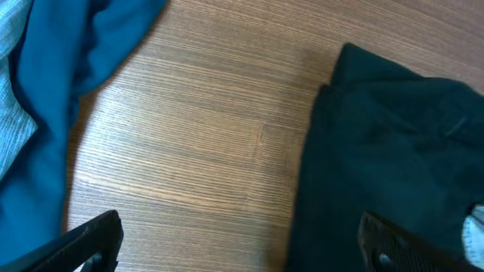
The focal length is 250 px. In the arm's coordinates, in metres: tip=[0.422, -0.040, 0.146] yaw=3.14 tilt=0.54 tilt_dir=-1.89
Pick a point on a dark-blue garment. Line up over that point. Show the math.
Dark-blue garment: pixel (52, 113)
Where the gripper would land: (212, 177)
Offset right in the picture ≈ -0.135 m
Offset up in the picture ≈ 0.057 m
Picture right, in the arm's axes = (cos(yaw), sin(yaw)) = (cos(3.14), sin(3.14)) = (-1.000, 0.002)
Picture up, in the arm's axes = (-sin(yaw), cos(yaw)) = (-0.002, -1.000)
Move = offset right × picture right + offset up × picture up = -0.135 × (-1.000, 0.002) + 0.057 × (-0.002, -1.000) = (0.135, -0.057) m
New position = tip + move = (0.422, -0.040) + (0.135, -0.057) = (0.557, -0.097) m
Length of the move = √(0.135² + (-0.057)²) = 0.147 m
Already lined up (within 0.02 m)? 0.147 ≥ 0.02, so no
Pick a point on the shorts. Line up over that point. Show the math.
Shorts: pixel (393, 143)
Where the gripper would land: (212, 177)
Offset right in the picture ≈ 0.211 m
Offset up in the picture ≈ 0.037 m
Picture right, in the arm's axes = (cos(yaw), sin(yaw)) = (cos(3.14), sin(3.14)) = (-1.000, 0.002)
Picture up, in the arm's axes = (-sin(yaw), cos(yaw)) = (-0.002, -1.000)
Move = offset right × picture right + offset up × picture up = 0.211 × (-1.000, 0.002) + 0.037 × (-0.002, -1.000) = (-0.211, -0.037) m
New position = tip + move = (0.422, -0.040) + (-0.211, -0.037) = (0.211, -0.077) m
Length of the move = √((-0.211)² + (-0.037)²) = 0.214 m
Already lined up (within 0.02 m)? 0.214 ≥ 0.02, so no
